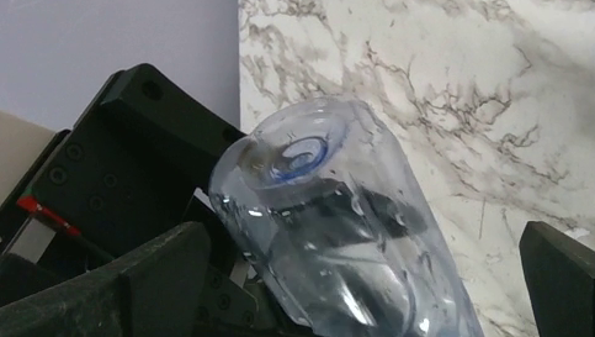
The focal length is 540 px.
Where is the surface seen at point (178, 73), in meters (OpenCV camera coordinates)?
(-0.140, -0.114, 0.671)

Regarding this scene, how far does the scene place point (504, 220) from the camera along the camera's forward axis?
333 mm

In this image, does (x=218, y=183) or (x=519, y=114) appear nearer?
(x=218, y=183)

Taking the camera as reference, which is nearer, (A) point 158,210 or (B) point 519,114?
(A) point 158,210

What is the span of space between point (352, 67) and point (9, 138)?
0.986 feet

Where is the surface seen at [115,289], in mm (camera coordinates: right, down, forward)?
(-33, 22, 104)

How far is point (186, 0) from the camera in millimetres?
636

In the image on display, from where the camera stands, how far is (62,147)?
186 mm

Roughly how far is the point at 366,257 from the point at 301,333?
0.128ft

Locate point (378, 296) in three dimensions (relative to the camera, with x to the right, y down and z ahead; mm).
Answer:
(25, 38, 159)

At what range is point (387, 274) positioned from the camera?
0.514ft

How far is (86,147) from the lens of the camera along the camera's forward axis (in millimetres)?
192

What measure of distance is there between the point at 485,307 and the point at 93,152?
0.29 meters

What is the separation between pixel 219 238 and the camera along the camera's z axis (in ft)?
0.77

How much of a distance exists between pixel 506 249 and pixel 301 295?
0.22m

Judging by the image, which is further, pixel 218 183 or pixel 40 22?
pixel 40 22

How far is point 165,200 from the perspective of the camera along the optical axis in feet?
0.68

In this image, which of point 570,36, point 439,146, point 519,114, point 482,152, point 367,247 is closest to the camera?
point 367,247

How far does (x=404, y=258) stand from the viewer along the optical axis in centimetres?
15.7

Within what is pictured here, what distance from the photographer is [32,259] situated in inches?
6.94

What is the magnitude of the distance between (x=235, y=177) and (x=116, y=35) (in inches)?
20.23

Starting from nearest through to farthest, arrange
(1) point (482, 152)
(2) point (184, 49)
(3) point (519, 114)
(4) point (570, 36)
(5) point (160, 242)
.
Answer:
(5) point (160, 242) < (4) point (570, 36) < (3) point (519, 114) < (1) point (482, 152) < (2) point (184, 49)
